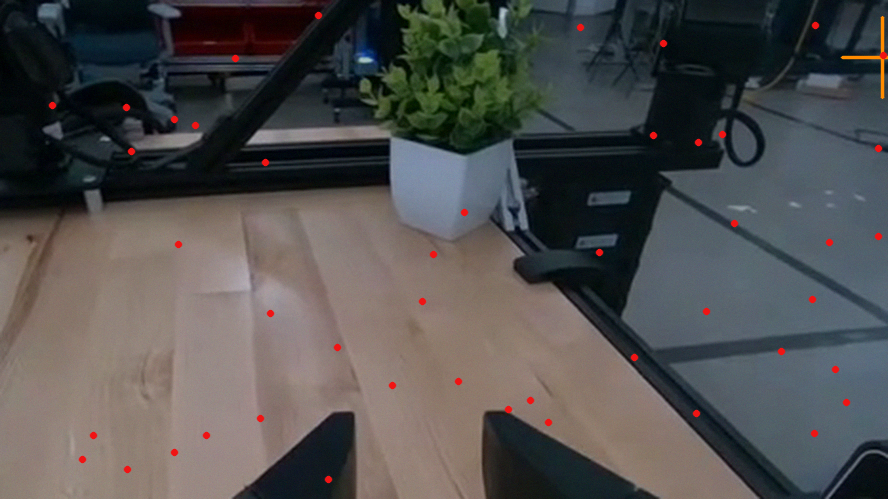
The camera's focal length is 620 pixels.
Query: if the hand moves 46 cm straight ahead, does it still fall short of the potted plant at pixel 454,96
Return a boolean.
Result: False
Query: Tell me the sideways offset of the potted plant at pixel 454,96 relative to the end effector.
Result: It comes to 4.4 cm right.
